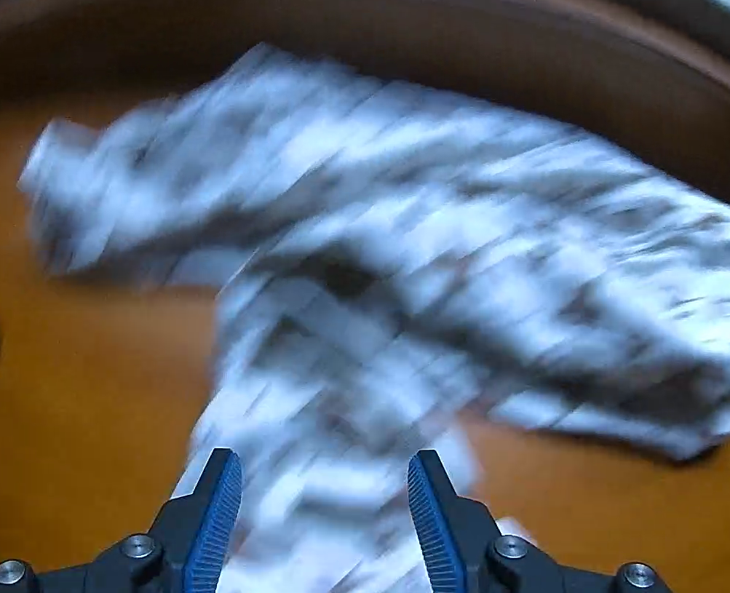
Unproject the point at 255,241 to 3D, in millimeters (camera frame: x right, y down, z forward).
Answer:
(-64, -33, 260)

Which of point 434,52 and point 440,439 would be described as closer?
point 440,439

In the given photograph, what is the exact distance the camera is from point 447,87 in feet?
1.195

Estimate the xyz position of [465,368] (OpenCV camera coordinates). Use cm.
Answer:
(5.3, 3.7, 22.7)

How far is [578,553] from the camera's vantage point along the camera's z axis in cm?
18.2

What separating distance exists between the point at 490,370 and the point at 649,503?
125mm

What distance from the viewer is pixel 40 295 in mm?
241

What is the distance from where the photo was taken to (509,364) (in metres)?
0.222

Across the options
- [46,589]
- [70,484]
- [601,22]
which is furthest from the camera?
[601,22]

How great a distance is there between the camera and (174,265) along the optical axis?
0.254 meters

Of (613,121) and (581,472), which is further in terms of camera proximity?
(613,121)

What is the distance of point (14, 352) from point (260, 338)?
0.168 meters

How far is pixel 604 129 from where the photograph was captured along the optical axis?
0.352 m

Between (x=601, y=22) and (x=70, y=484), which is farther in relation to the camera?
(x=601, y=22)

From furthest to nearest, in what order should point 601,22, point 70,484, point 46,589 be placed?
point 601,22, point 70,484, point 46,589

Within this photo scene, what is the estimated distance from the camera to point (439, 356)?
228mm

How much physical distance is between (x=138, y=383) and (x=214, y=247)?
93mm

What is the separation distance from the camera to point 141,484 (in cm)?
18.8

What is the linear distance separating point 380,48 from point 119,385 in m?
0.341

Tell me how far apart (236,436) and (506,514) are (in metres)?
0.136

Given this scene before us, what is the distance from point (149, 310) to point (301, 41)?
0.926 feet

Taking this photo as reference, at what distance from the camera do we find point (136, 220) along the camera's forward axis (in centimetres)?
24.8

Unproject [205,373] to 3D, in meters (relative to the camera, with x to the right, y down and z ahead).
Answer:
(-0.083, 0.040, 0.221)
